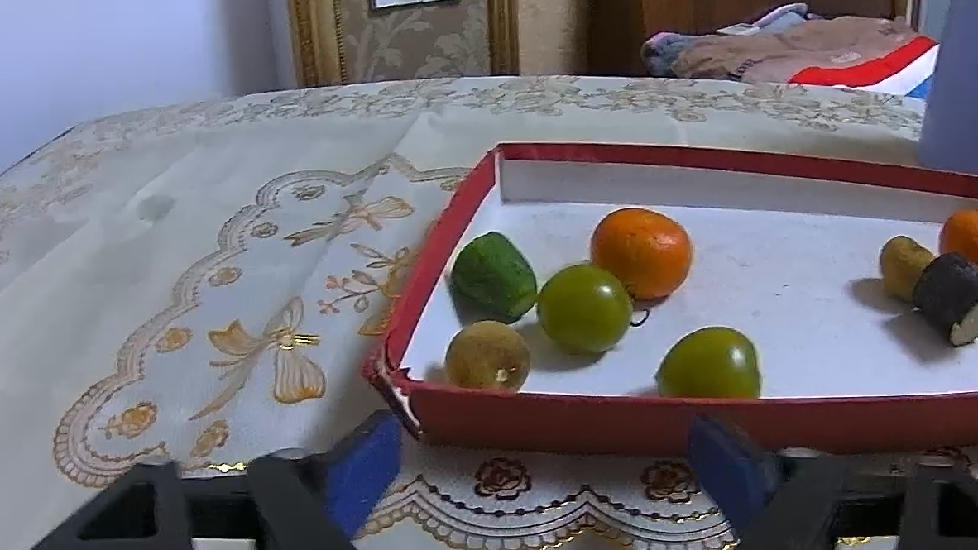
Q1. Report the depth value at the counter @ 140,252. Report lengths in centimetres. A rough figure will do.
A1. 31 cm

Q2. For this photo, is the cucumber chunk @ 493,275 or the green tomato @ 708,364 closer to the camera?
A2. the green tomato

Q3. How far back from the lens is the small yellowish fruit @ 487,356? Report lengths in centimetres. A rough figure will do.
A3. 21 cm

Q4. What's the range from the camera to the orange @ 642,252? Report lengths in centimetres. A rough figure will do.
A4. 25 cm

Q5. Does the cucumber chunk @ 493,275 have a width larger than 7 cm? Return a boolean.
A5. false

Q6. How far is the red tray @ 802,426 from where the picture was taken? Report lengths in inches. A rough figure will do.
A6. 7 in

